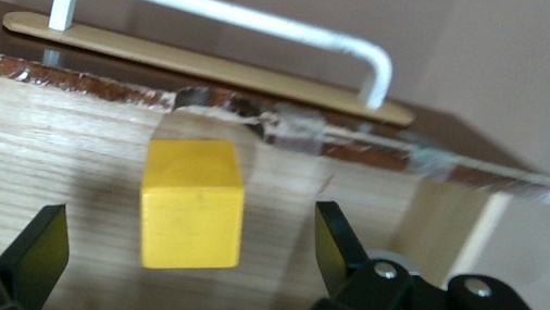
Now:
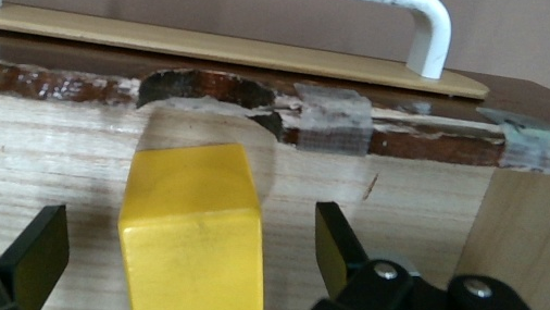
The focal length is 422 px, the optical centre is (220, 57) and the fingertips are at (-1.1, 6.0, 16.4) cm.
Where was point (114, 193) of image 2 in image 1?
[130, 169]
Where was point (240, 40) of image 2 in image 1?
[238, 66]
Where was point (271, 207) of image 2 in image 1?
[249, 191]
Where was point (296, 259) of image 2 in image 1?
[262, 233]
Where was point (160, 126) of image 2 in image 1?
[171, 122]
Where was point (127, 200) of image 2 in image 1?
[147, 174]
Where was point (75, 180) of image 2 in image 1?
[101, 156]
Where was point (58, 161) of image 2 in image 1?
[89, 141]
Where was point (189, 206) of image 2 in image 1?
[192, 182]
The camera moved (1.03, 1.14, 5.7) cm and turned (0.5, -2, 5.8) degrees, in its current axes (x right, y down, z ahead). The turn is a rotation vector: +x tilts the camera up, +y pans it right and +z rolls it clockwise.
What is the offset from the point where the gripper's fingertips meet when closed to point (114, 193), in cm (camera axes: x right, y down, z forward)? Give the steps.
Same point in image 1: (130, 169)
Lens distortion: small
With the camera's turn undone = (130, 169) rotated by (-0.5, 2, -5.8) degrees = (157, 180)
Parallax in x = 157 - 114 = 43 px
Pixels from centre = 157 - 220 = -63 px
Depth = (focal length · move right - pixels from centre · move ahead) / parallax = (422 · 1.03 - (-63) · 5.7) / 43 = (434.66 - (-359.1)) / 43 = 793.76 / 43 = 18.5 cm
Right of the camera = (x - centre x) · depth / focal length = (114 - 220) · 18.5 / 422 = -4.6 cm
Down from the camera = (y - centre y) · depth / focal length = (193 - 57) · 18.5 / 422 = 6.0 cm
Offset = (right, down, depth) - fingertips = (-4.6, 6.0, 18.5) - (-1.1, 6.0, 16.4) = (-3.5, 0.0, 2.1) cm
Would the fingertips close on that exact spot? no
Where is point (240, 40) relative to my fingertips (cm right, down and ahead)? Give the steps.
Same point in image 1: (238, 66)
Lens distortion: small
With the camera's turn undone = (238, 66) rotated by (-0.5, 2, -5.8) degrees = (254, 67)
Parallax in y = 67 - 40 = 27 px
Pixels from centre = 67 - 57 = 10 px
Depth = (focal length · move down - pixels from centre · move ahead) / parallax = (422 · 1.14 - 10 · 5.7) / 27 = (481.08 - 57) / 27 = 424.08 / 27 = 15.7 cm
Right of the camera = (x - centre x) · depth / focal length = (240 - 220) · 15.7 / 422 = 0.7 cm
Down from the camera = (y - centre y) · depth / focal length = (40 - 57) · 15.7 / 422 = -0.6 cm
Offset = (right, down, depth) - fingertips = (0.7, -0.6, 15.7) - (-1.1, 6.0, 16.4) = (1.8, -6.6, -0.7) cm
Would the fingertips close on that exact spot? no
